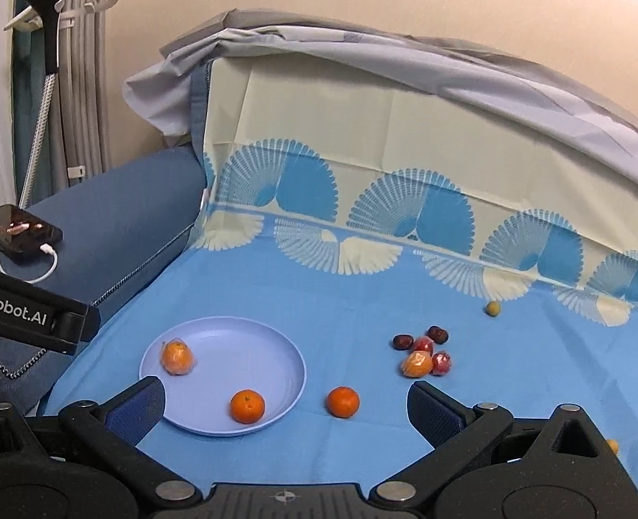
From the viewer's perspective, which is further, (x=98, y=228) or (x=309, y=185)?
(x=309, y=185)

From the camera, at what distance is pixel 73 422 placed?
69mm

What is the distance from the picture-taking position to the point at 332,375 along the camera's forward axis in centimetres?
46.5

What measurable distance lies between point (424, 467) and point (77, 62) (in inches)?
47.12

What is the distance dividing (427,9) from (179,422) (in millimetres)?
981

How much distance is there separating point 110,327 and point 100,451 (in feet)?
1.594

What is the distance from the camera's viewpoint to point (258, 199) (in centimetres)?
80.2

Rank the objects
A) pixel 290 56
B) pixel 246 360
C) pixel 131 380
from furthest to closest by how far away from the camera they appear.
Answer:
pixel 290 56
pixel 246 360
pixel 131 380

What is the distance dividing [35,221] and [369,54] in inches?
25.98

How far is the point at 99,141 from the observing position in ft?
3.310

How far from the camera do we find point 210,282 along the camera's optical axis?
2.059 feet

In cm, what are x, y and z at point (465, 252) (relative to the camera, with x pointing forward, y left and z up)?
(77.9, -31.9, 1.9)

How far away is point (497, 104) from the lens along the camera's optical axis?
671 millimetres

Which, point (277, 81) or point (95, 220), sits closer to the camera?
point (95, 220)

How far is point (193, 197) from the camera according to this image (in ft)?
2.445

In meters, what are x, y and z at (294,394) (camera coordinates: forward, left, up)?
(0.407, 0.026, -0.153)

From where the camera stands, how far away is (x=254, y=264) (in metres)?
0.700

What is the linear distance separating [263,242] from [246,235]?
0.155ft

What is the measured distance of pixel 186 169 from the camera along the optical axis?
2.464 feet

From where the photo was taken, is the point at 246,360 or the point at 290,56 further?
the point at 290,56

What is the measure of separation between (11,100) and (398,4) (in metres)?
1.067

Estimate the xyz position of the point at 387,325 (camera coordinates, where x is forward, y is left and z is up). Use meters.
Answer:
(0.570, -0.106, -0.099)

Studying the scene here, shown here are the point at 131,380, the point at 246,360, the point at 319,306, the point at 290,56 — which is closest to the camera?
the point at 131,380
